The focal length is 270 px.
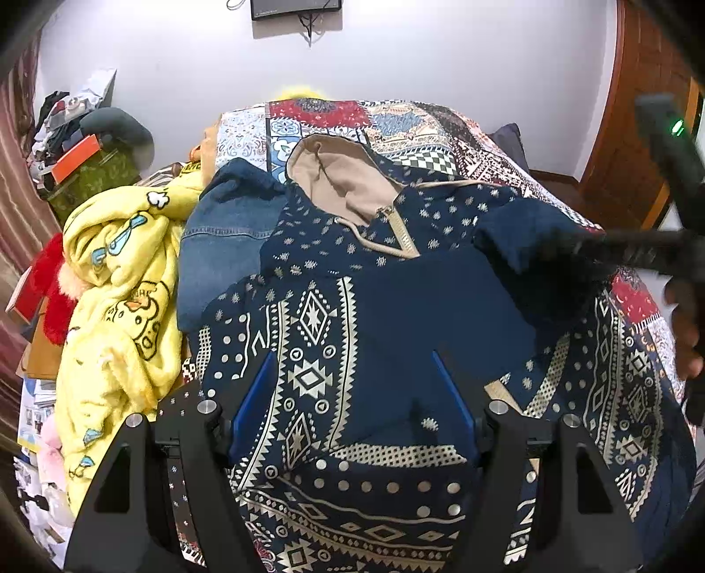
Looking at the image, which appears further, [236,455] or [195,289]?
[195,289]

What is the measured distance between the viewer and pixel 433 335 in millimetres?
207

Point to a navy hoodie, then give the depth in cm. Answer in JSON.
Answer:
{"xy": [317, 308], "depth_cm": 23.9}

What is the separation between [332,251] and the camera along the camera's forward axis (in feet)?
0.907

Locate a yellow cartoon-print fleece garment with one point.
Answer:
[118, 283]

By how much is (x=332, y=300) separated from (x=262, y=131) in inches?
15.74

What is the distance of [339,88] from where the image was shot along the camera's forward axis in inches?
42.22

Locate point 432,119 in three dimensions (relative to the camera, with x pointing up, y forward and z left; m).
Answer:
(0.366, 0.506, -0.175)

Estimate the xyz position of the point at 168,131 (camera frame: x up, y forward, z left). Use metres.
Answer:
(0.820, 1.028, 1.000)

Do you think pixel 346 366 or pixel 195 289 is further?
pixel 195 289

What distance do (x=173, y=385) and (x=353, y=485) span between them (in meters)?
0.235

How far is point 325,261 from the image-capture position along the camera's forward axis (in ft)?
0.861

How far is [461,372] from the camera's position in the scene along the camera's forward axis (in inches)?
3.66

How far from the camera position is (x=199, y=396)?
0.213m

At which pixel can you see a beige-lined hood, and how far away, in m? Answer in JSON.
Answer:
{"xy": [339, 177], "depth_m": 0.399}

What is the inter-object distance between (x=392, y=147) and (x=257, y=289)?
38.2cm

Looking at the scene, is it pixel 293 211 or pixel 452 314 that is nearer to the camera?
pixel 452 314

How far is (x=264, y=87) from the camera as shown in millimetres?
1004

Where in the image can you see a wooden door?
(637, 66)

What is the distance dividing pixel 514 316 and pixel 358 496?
7.63 inches

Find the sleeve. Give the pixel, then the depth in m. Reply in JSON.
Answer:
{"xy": [520, 239], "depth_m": 0.196}

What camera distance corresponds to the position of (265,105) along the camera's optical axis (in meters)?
0.524

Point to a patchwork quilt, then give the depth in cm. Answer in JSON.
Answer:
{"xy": [441, 127], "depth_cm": 49.0}
